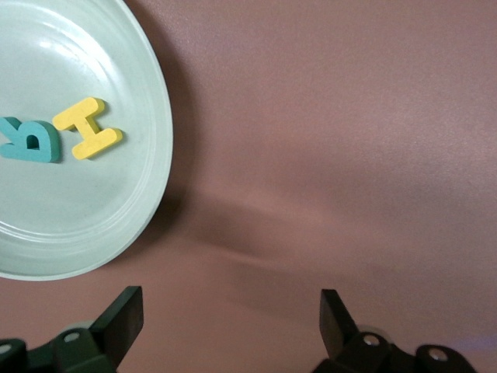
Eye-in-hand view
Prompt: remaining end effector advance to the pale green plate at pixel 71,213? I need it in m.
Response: Roughly 0.044 meters.

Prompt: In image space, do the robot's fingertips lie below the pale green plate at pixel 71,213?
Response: Yes.

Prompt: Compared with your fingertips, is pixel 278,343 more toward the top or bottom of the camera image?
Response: Pixel 278,343 is closer to the bottom edge than the fingertips.

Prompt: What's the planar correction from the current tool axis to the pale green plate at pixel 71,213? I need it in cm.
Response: Move the gripper 11.3 centimeters left and 4.2 centimeters up.

